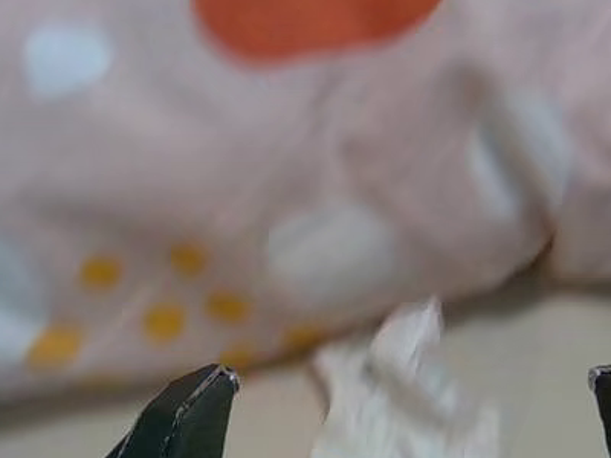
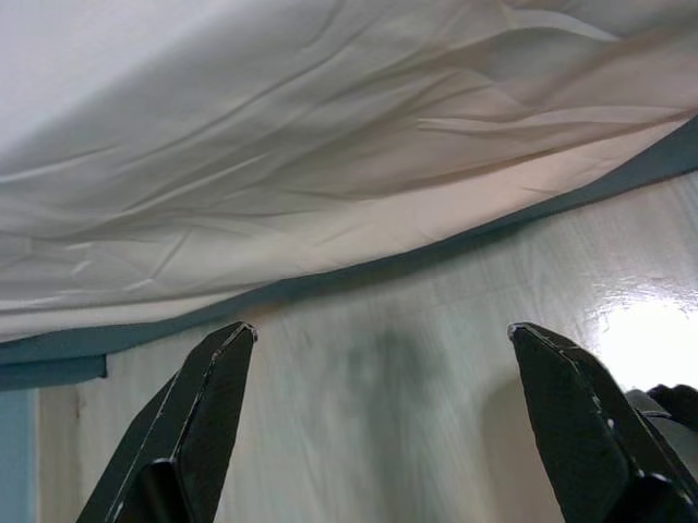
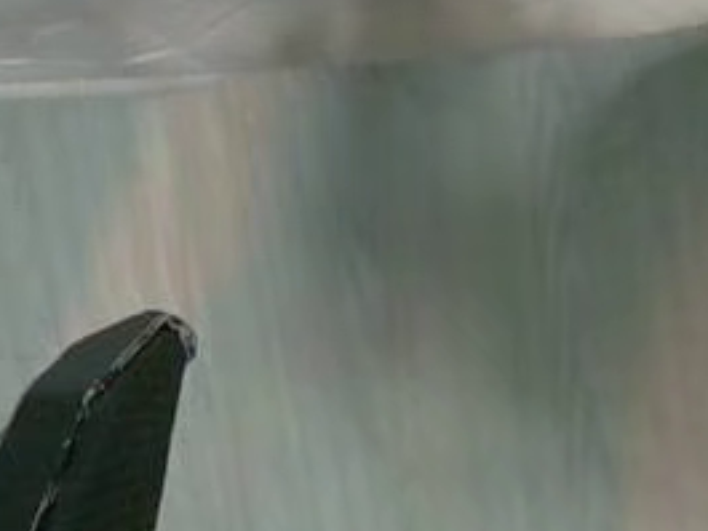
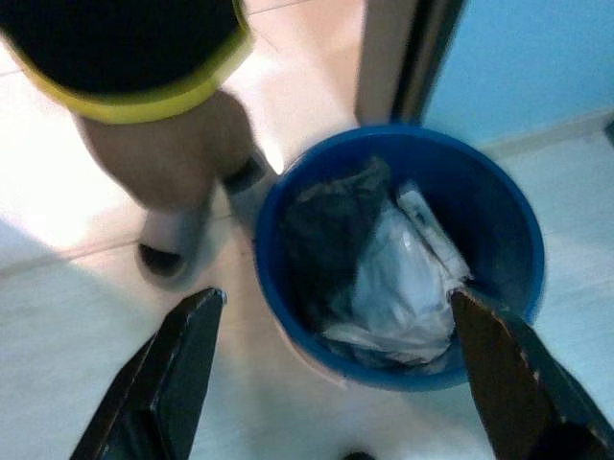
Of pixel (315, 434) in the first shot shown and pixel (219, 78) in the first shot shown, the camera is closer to pixel (219, 78) in the first shot shown.
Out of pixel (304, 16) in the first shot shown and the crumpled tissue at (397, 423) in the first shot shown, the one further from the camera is the crumpled tissue at (397, 423) in the first shot shown.
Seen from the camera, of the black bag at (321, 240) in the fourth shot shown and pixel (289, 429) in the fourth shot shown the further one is pixel (289, 429) in the fourth shot shown.
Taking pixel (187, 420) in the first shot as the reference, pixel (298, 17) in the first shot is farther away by 9.8cm.
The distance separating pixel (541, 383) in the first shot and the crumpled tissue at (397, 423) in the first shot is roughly 5.7cm.
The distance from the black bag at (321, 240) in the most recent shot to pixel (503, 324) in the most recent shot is 40.9cm.
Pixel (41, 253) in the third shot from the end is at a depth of 26.0cm.
